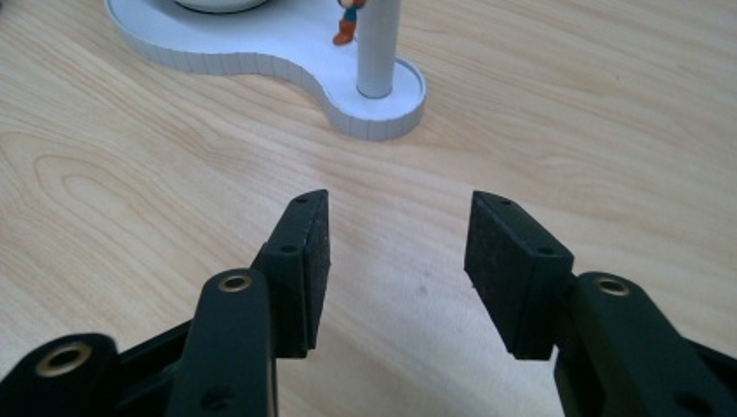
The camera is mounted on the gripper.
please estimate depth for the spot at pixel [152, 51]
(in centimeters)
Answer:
About 22.9 cm.
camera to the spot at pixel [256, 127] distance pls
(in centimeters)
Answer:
About 21.0 cm.
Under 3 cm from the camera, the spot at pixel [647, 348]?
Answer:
No.
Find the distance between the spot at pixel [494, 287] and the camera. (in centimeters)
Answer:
About 8.8 cm.
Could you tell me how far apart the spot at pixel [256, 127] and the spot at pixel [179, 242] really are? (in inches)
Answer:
About 3.0 in.
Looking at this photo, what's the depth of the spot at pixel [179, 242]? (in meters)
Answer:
About 0.170 m.
